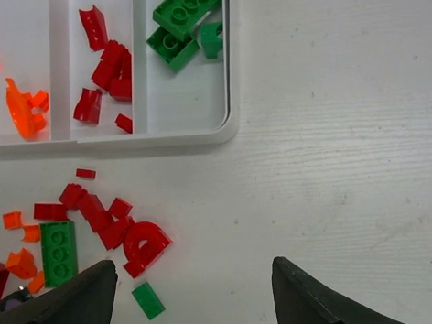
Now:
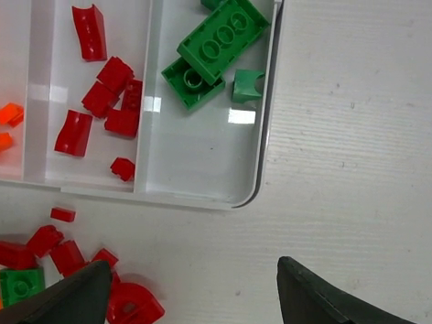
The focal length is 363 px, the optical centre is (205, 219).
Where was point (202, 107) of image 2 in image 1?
[184, 67]
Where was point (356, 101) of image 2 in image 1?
[314, 39]
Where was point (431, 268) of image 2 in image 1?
[415, 175]
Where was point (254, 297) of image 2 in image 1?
[251, 223]
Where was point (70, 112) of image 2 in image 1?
[84, 89]
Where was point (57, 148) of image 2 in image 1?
[75, 117]
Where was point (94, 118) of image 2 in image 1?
[103, 92]
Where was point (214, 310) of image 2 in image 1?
[217, 240]
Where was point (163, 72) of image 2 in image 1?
[147, 41]
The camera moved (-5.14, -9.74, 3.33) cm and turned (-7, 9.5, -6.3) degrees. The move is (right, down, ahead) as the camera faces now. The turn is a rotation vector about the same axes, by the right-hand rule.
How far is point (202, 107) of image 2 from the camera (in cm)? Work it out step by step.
Same point in image 1: (184, 67)
Lens distortion: small
Corrected for the turn = (184, 67) rotated by (7, -9.5, 6.3) degrees = (140, 3)
Shift in y = 3 - 107 = -104 px
Pixels from centre = 3 - 219 = -216 px
Depth = (focal length · move down - pixels from centre · move ahead) / shift = (363 · (-9.74) - (-216) · 3.33) / (-104) = (-3535.62 - (-719.28)) / (-104) = -2816.34 / (-104) = 27.1 cm
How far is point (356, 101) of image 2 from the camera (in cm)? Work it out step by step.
Same point in image 1: (314, 39)
Lens distortion: small
Corrected for the turn = (314, 39) rotated by (7, -9.5, 6.3) degrees = (278, -1)
Shift in y = -1 - 101 = -102 px
Pixels from centre = -1 - 219 = -220 px
Depth = (focal length · move down - pixels from centre · move ahead) / shift = (363 · (-9.74) - (-220) · 3.33) / (-102) = (-3535.62 - (-732.6)) / (-102) = -2803.02 / (-102) = 27.5 cm
